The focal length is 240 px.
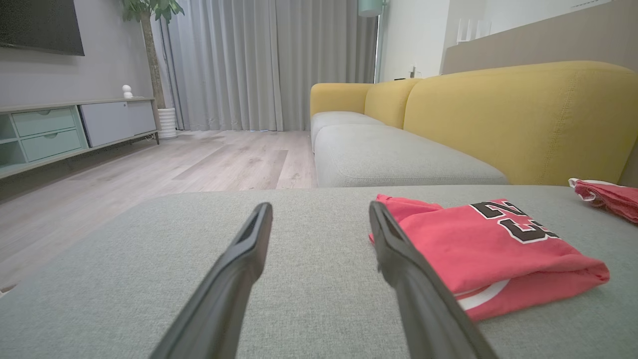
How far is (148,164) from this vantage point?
1.933 metres

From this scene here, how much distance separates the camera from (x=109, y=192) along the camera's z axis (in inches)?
55.49

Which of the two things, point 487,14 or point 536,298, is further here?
point 487,14

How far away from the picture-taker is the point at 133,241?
1.052 ft

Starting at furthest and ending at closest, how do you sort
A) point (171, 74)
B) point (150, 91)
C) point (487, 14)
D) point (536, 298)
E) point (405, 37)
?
point (171, 74)
point (150, 91)
point (405, 37)
point (487, 14)
point (536, 298)

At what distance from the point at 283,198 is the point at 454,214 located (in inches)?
10.81

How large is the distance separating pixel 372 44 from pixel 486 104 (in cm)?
304.5

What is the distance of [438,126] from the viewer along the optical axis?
1.231 metres

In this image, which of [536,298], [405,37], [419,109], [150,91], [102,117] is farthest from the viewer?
[150,91]

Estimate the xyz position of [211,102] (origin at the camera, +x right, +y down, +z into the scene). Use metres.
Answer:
(-1.570, -1.271, 3.521)

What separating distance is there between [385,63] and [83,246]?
3.405 metres

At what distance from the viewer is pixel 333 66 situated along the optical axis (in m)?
3.460

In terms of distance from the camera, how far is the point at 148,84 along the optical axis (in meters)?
2.955

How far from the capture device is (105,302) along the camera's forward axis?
0.223 m

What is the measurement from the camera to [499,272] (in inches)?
8.56

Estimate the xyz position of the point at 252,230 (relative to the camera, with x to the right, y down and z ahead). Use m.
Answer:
(-0.024, 0.015, 0.089)

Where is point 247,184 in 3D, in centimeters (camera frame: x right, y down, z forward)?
(-45.5, -3.4, 155.1)

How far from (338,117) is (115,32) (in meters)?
2.506

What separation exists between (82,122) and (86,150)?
8.00 inches

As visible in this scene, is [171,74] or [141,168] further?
[171,74]

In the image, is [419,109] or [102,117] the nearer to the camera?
[419,109]

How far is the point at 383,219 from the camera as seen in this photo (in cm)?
9.3

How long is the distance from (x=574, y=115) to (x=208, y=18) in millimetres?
3935
